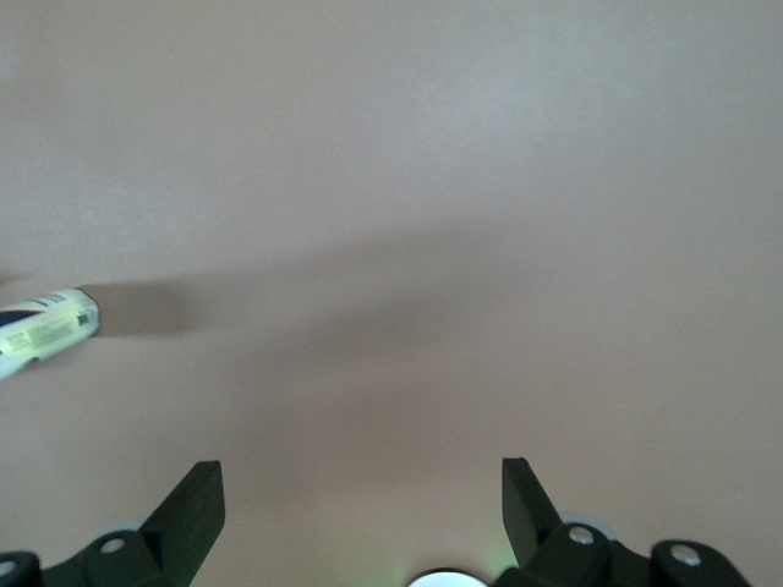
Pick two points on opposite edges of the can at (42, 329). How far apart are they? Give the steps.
Actual size ≈ 7.0 cm
Edge pixels: (29, 300), (54, 353)
Size in pixels = √((54 - 29)² + (353 - 300)²) = 59 px
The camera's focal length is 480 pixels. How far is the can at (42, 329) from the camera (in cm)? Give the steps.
Depth = focal length · actual size / size in pixels = 480 · 7.0 / 59 = 56.9 cm
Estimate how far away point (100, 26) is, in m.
0.543
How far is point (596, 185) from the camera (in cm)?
53.7
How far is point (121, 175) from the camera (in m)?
0.588
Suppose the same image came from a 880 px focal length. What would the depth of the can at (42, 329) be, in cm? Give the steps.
Depth = focal length · actual size / size in pixels = 880 · 7.0 / 59 = 104.4 cm
